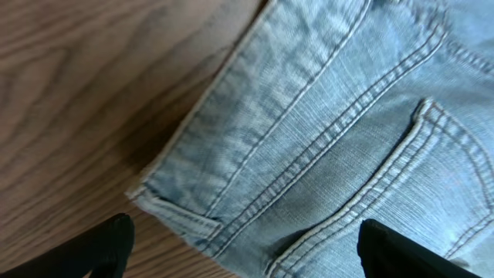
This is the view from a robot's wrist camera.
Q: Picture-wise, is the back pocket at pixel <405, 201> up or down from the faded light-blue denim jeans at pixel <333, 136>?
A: Down.
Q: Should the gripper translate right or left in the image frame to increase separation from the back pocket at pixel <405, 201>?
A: Left.
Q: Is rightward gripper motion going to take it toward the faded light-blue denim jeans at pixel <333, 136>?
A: Yep.
